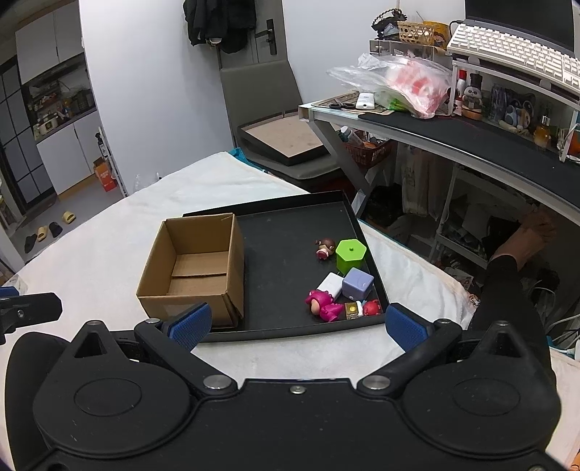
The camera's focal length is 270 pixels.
Prompt: Quick one: the purple cube or the black tray at (281, 229), which is farther out from the camera? Answer in JSON.
Response: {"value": "black tray"}

Prompt: I'd like to know the width of the purple cube. Answer in inches. Round it. Answer in JSON.
Response: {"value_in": 2}

Prompt: How far from the black tray at (281, 229) is the purple cube at (357, 283)? Answer in inches. Round it. Answer in JSON.
Response: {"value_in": 9}

